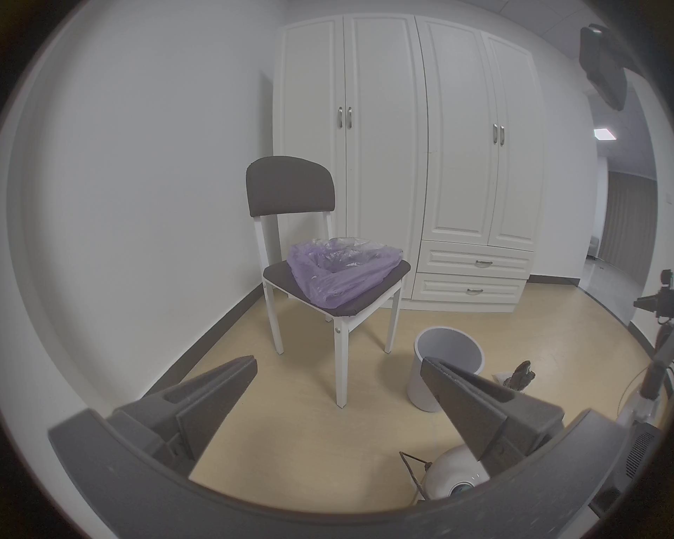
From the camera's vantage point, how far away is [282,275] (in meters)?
0.524

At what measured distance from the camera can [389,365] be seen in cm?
70.7

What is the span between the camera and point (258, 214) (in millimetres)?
537

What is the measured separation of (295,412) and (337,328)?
40.0cm

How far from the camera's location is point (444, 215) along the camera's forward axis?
823 millimetres

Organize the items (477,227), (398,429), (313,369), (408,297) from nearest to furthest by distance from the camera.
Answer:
(398,429)
(313,369)
(477,227)
(408,297)

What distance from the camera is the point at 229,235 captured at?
0.896m

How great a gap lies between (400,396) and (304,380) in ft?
1.222

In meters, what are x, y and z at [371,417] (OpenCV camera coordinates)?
(0.120, 0.493, 0.502)

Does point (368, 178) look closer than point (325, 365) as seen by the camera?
No

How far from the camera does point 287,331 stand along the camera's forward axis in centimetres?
92.3

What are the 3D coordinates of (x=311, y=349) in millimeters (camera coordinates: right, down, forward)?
(-117, 370, 805)

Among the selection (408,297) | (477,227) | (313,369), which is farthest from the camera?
(408,297)

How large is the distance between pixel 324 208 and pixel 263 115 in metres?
0.985

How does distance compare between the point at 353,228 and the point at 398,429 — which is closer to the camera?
the point at 398,429

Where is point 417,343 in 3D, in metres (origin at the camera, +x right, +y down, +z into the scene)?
(0.262, 0.233, 0.530)

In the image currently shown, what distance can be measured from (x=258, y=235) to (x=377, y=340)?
709mm

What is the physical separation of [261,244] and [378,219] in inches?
23.27

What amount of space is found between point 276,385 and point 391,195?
0.990 metres

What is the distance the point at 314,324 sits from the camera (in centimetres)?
97.6

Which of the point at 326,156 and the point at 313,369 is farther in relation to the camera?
the point at 326,156

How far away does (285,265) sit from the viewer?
1.937 ft

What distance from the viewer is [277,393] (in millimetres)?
585
